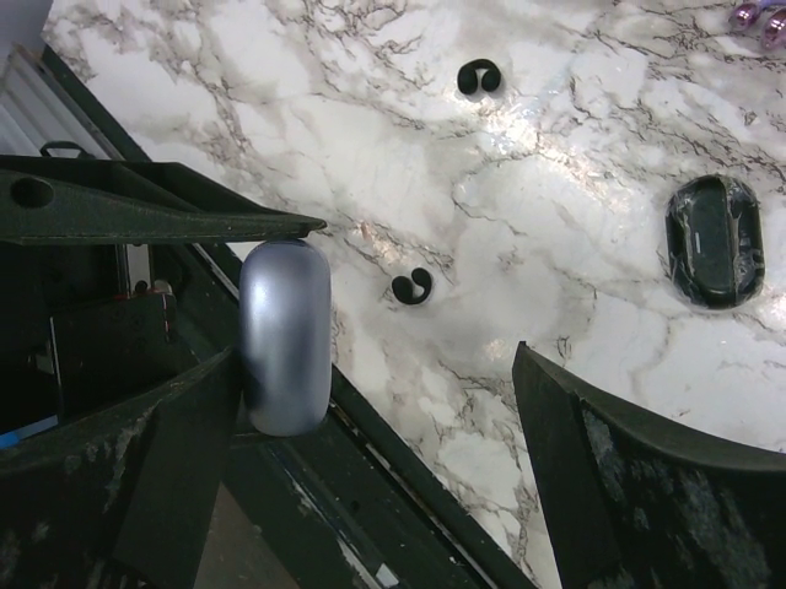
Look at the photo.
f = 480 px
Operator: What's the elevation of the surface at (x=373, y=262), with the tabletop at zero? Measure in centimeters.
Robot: 0.0cm.
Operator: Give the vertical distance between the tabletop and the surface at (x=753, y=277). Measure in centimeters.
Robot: 2.2cm.
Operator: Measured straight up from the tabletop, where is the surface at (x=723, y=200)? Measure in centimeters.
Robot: 2.4cm.
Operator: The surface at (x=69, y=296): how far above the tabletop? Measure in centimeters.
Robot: 19.7cm.
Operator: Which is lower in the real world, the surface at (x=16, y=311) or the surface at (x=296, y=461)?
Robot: The surface at (x=296, y=461).
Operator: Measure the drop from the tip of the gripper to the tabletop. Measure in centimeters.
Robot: 16.9cm.
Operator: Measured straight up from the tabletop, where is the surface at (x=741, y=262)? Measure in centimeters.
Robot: 2.4cm.
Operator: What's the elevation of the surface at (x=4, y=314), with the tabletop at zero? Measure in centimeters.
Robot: 22.0cm.
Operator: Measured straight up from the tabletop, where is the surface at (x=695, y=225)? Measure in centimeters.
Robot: 2.4cm.
